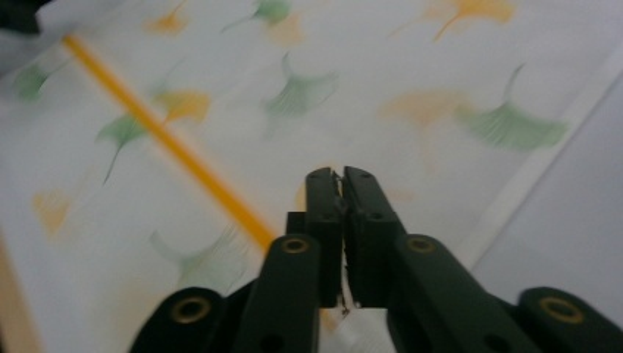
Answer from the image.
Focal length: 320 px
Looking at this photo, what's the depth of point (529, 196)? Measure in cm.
15.5 cm
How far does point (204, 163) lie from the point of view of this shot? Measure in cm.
20.2 cm
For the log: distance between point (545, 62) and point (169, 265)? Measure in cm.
25.1 cm
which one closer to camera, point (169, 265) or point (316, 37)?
Point (169, 265)
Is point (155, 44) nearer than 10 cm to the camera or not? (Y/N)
N
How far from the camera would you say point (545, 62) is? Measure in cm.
19.4 cm
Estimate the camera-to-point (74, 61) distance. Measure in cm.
29.3 cm
